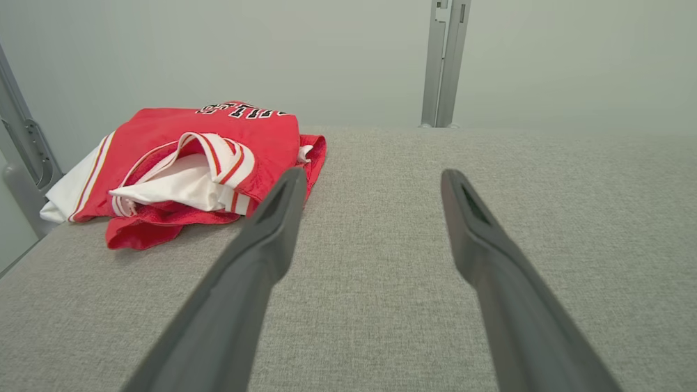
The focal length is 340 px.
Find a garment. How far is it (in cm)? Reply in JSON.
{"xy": [187, 166], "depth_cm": 29.2}
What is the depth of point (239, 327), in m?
0.064
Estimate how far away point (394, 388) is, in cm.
18.3
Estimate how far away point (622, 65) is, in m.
0.708
